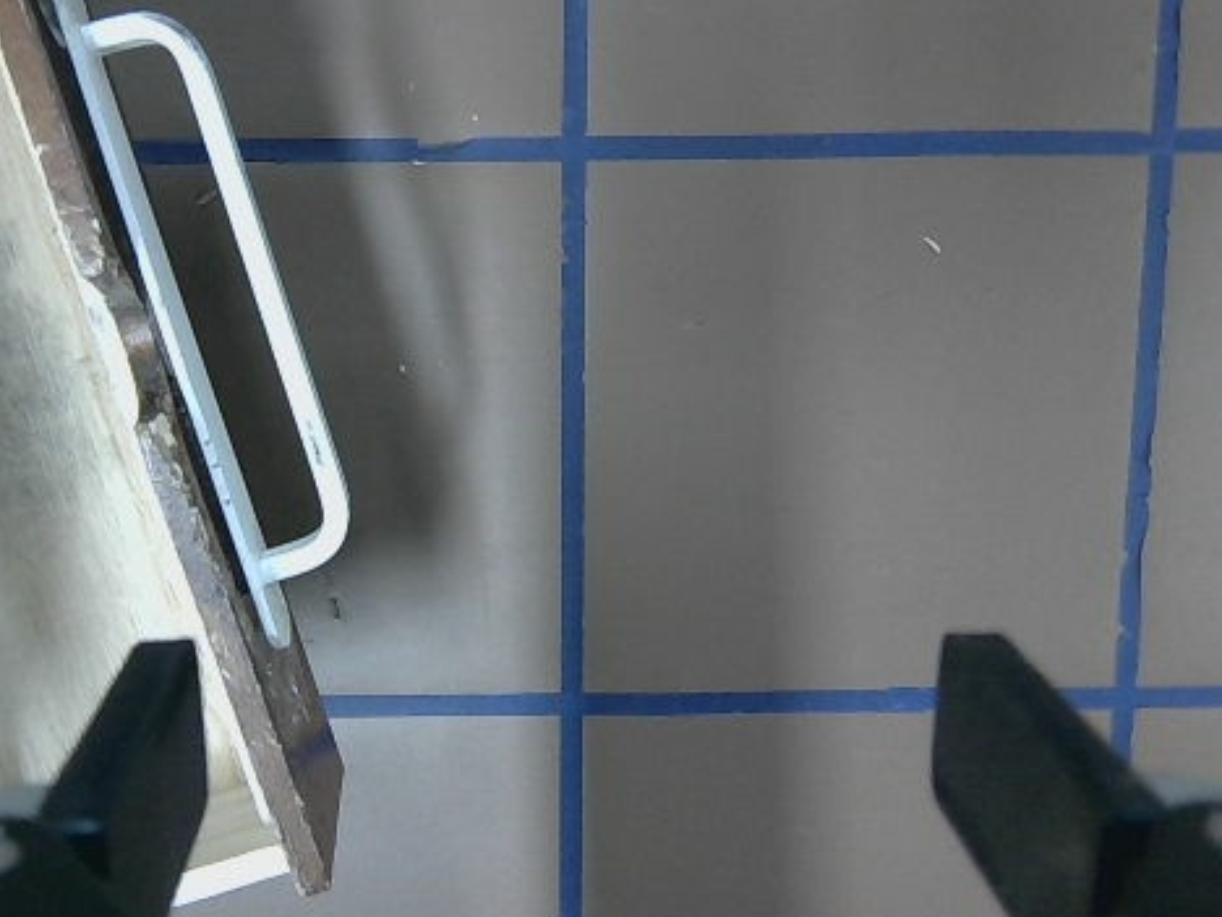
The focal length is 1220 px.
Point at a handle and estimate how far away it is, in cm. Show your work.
Pixel: (90, 37)
Opposite edges: (124, 16), (307, 570)
Apparent size = sqrt((307 - 124)**2 + (570 - 16)**2) = 583 px
Actual size ~ 16.4 cm
Distance = focal length * actual size / apparent size = 1220 * 16.4 / 583 = 34.3 cm
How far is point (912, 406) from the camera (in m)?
0.506
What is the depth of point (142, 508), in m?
0.396
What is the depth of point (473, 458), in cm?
51.0
